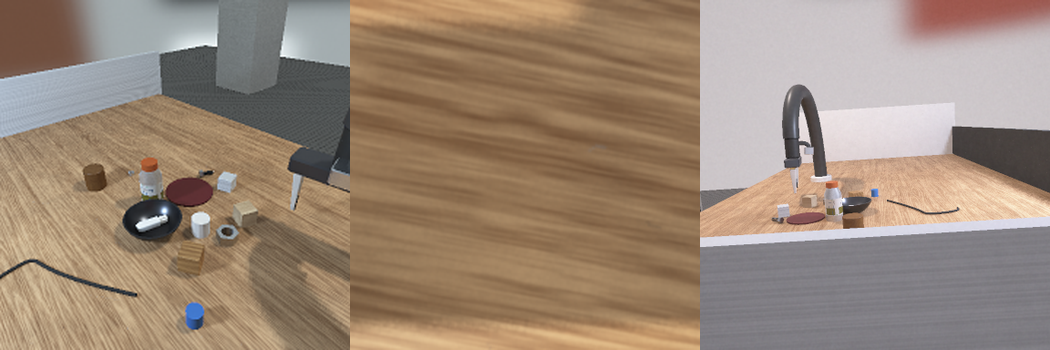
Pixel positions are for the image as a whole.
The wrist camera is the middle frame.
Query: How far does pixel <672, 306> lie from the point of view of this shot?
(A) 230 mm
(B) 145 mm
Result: B
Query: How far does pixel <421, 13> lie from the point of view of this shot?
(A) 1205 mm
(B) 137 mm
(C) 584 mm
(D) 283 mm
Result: B
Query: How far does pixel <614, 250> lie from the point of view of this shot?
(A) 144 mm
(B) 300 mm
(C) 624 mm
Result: A
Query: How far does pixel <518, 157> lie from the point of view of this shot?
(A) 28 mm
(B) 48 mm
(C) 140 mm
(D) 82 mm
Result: C
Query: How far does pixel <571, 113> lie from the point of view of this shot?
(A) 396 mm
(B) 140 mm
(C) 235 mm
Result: B
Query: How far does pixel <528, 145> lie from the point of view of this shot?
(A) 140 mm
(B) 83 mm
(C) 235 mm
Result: A
